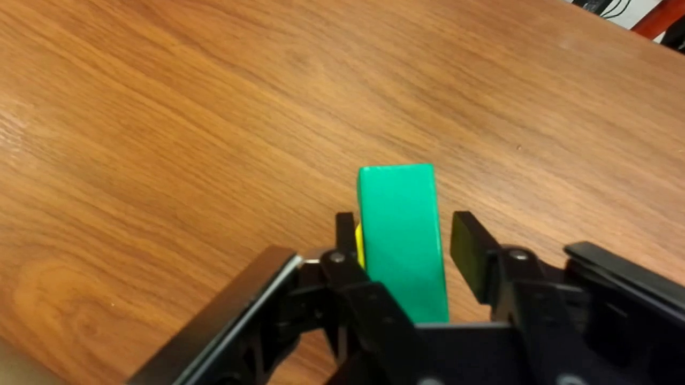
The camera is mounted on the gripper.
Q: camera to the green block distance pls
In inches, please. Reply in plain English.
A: 6.0 in or so.
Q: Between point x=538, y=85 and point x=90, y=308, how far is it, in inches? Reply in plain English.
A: About 11.7 in apart.
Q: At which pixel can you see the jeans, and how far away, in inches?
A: I can't find the jeans in this picture.
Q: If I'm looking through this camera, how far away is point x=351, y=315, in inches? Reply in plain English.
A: 3.7 in, roughly.
